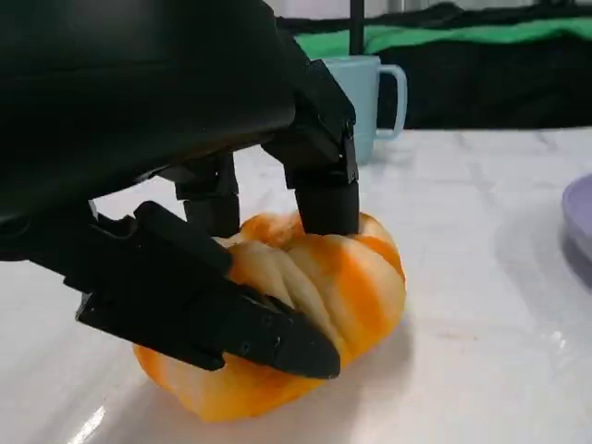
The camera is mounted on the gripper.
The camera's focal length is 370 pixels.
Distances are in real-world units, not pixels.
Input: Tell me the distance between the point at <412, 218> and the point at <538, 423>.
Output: Somewhere around 157 mm.
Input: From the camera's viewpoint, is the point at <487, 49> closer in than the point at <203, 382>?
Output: no
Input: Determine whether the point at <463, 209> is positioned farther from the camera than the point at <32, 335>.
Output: yes
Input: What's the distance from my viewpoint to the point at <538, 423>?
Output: It's roughly 125 mm from the lens.
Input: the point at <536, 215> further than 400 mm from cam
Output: no
